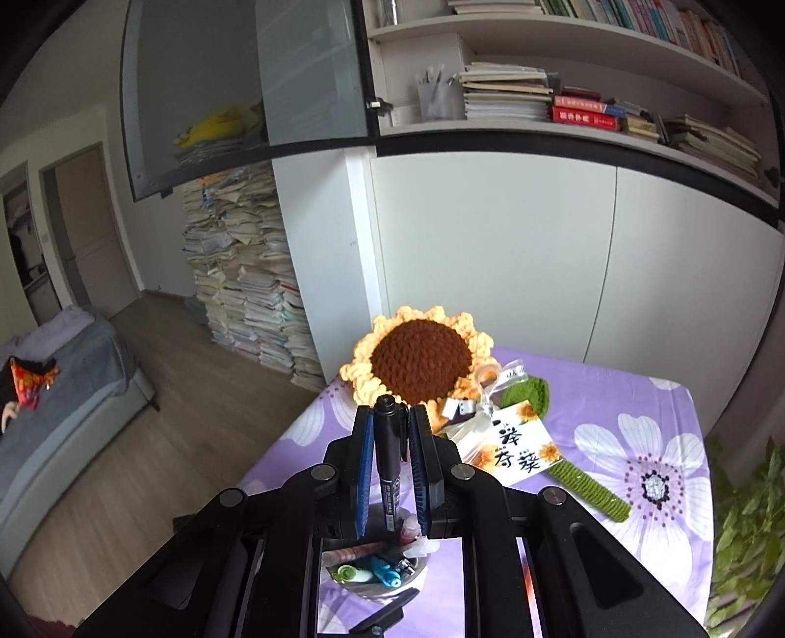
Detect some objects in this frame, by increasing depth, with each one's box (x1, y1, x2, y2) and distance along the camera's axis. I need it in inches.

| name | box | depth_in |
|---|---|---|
| pen holder | [340, 557, 429, 600] | 5.4 |
| white card | [471, 401, 560, 487] | 11.3 |
| crocheted sunflower | [340, 306, 496, 432] | 14.3 |
| red book | [552, 106, 618, 131] | 15.1 |
| pen holder | [418, 80, 454, 122] | 19.1 |
| stack of papers | [183, 162, 325, 391] | 41.0 |

